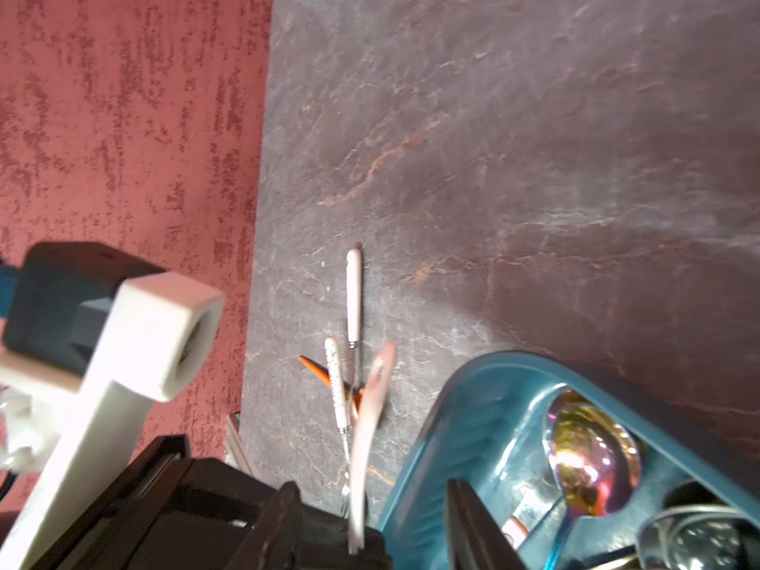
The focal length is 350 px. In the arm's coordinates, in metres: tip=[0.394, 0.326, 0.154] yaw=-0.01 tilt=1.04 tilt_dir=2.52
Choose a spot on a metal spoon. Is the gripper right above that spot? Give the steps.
Metal spoon: pixel (594, 458)
Where the gripper would land: (573, 431)
Gap right in the picture ≈ 0.008 m
Gap up in the picture ≈ -0.009 m
Picture right, in the arm's axes = (cos(yaw), sin(yaw)) = (cos(-0.01), sin(-0.01)) = (1.000, -0.010)
Picture up, in the arm's axes = (-sin(yaw), cos(yaw)) = (0.010, 1.000)
Move = gap right · picture right + gap up · picture up = 0.008 · (1.000, -0.010) + (-0.009) · (0.010, 1.000) = (0.008, -0.009) m
Target = tip + move = (0.394, 0.326) + (0.008, -0.009) = (0.402, 0.317) m
Distance to move = √(0.008² + (-0.009)²) = 0.012 m
Lined up (within 0.02 m)? 0.012 < 0.02, so yes
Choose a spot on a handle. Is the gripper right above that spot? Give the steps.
Handle: pixel (354, 265)
Where the gripper would land: (573, 431)
Gap right in the picture ≈ -0.198 m
Gap up in the picture ≈ 0.097 m
Picture right, in the arm's axes = (cos(yaw), sin(yaw)) = (cos(-0.01), sin(-0.01)) = (1.000, -0.010)
Picture up, in the arm's axes = (-sin(yaw), cos(yaw)) = (0.010, 1.000)
Move = gap right · picture right + gap up · picture up = -0.198 · (1.000, -0.010) + 0.097 · (0.010, 1.000) = (-0.197, 0.099) m
Target = tip + move = (0.394, 0.326) + (-0.197, 0.099) = (0.197, 0.425) m
Distance to move = √((-0.197)² + 0.099²) = 0.220 m
Lined up (within 0.02 m)? 0.220 ≥ 0.02, so no
